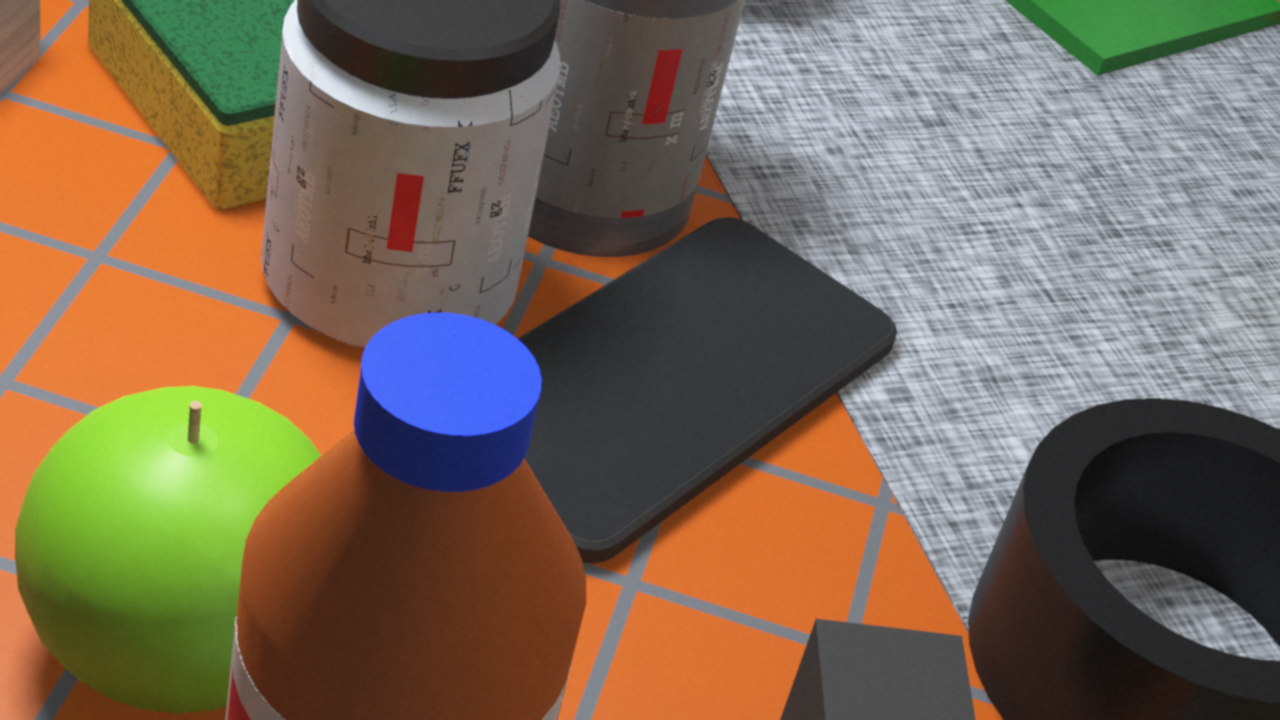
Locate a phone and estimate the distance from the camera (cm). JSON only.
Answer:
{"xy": [686, 376], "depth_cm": 61.2}

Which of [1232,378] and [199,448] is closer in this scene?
[199,448]

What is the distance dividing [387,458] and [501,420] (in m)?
0.02

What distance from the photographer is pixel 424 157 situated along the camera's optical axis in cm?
55.9

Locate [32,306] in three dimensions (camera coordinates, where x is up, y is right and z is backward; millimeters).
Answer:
(14, -163, -598)

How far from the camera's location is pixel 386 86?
550 millimetres

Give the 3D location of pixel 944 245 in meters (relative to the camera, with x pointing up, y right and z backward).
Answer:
(0.036, 0.095, -0.694)

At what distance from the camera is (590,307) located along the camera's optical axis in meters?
0.63

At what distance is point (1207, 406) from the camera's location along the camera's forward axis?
1.904 feet

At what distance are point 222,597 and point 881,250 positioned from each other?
11.25 inches

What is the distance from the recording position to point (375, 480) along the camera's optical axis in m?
0.37

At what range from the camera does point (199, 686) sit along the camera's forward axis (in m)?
0.48

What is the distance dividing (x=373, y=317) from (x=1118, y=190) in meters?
0.27

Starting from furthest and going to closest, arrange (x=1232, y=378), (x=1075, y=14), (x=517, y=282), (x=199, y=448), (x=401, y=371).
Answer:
(x=1075, y=14) > (x=1232, y=378) > (x=517, y=282) > (x=199, y=448) > (x=401, y=371)

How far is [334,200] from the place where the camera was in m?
0.57

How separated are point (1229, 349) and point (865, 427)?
0.437ft

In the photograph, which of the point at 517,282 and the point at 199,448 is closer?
the point at 199,448

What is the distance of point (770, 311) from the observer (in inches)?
25.20
